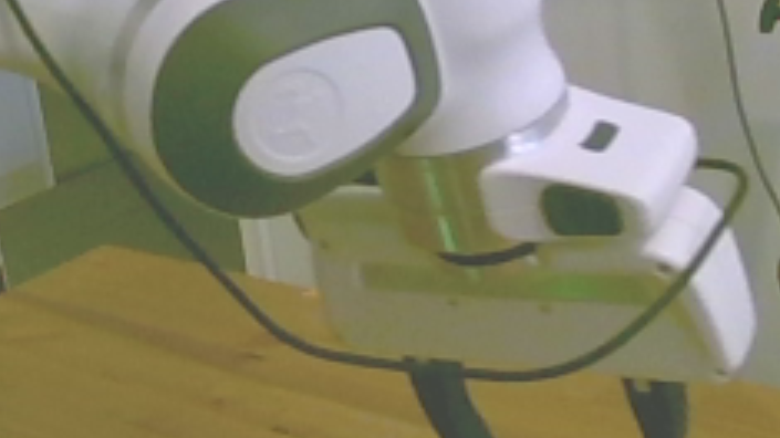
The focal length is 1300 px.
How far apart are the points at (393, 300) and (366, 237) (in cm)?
3.5
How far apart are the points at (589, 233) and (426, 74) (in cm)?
9.7
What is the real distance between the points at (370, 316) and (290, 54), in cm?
20.7
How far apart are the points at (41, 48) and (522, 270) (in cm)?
22.5
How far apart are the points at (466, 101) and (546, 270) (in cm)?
9.4
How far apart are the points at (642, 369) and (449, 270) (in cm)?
9.2
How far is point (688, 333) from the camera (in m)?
0.53
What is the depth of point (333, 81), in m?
0.46
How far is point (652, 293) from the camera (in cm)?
52.7
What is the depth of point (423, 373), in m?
0.63
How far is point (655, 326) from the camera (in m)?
0.53
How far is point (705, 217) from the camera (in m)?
0.52
